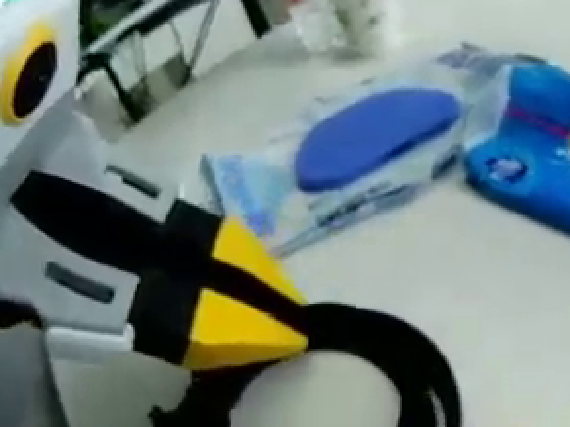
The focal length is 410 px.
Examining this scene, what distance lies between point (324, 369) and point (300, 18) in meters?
0.394

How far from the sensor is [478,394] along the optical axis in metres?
0.118

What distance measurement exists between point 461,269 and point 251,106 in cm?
29.9

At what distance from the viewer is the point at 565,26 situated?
29.6cm

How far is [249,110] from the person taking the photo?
0.398m

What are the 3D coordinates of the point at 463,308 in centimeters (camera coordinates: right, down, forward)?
(6.7, 3.7, 14.5)

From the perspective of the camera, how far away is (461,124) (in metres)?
0.226

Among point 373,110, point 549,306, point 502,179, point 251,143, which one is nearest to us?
point 549,306

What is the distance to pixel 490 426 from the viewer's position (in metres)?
0.108

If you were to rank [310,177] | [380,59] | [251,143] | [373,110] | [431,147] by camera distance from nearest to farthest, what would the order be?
[431,147]
[310,177]
[373,110]
[251,143]
[380,59]

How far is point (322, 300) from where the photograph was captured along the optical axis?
18.2 centimetres

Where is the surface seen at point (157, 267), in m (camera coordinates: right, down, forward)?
(-0.047, 0.018, 0.145)

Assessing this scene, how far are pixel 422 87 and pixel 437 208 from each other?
11.9 cm

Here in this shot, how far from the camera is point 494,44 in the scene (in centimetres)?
30.9

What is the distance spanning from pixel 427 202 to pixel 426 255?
0.035 m

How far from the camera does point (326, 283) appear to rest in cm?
18.8

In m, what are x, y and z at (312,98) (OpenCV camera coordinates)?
(0.019, -0.099, 0.355)

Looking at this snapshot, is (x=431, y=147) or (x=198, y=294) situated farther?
(x=431, y=147)

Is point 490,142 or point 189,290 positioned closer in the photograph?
point 189,290

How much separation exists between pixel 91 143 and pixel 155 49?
1.872m

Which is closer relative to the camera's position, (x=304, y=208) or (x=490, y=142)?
(x=490, y=142)

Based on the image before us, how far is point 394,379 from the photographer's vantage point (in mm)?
137

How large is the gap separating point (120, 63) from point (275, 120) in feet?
4.894
